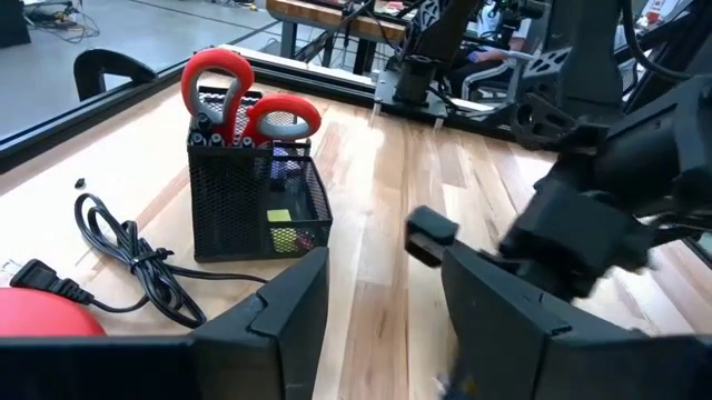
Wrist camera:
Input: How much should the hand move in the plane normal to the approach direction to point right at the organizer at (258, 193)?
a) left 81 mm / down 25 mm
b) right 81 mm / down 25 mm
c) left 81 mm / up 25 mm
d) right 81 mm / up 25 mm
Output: a)
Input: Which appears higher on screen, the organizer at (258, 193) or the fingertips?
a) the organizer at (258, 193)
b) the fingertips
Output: a)
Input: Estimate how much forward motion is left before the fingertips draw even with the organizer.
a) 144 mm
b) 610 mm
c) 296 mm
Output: a)
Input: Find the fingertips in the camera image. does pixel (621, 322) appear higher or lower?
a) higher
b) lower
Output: b)
